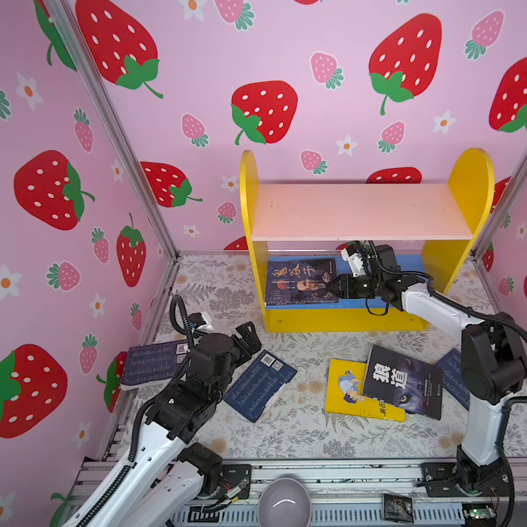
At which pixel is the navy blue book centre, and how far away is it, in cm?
(267, 375), 91.9 cm
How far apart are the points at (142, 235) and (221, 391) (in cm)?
72.1
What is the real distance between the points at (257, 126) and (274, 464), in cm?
90.8
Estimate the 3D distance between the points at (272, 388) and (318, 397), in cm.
12.8
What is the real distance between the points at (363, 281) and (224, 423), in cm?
52.1
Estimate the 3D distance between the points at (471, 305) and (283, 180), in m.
0.760
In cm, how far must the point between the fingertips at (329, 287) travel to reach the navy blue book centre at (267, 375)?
30.8
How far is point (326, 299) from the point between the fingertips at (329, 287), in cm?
4.3
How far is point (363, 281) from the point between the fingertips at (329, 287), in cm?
13.4
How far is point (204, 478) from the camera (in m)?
0.643
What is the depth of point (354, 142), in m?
0.957
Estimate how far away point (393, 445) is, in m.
0.809
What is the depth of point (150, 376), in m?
0.913
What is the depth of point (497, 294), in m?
1.171
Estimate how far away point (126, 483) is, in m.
0.442
